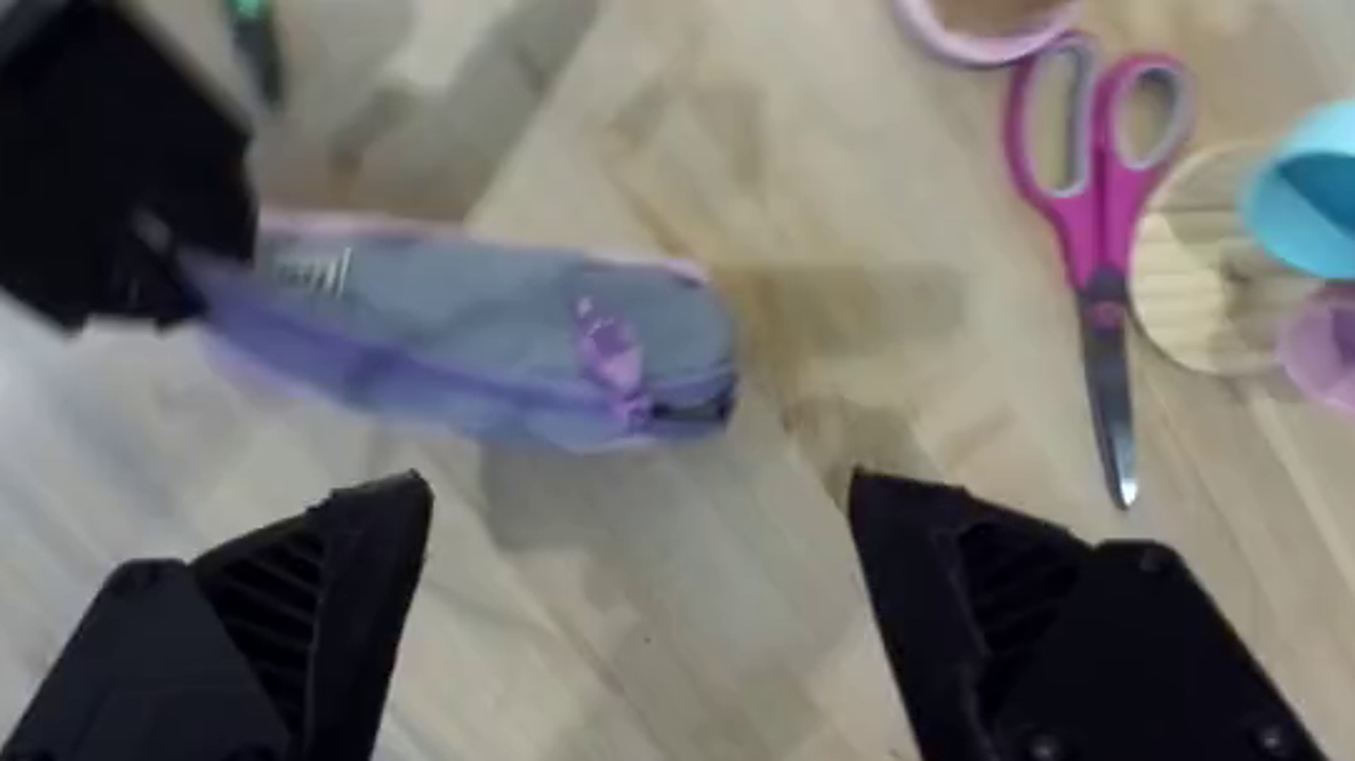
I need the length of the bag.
~17.9 cm
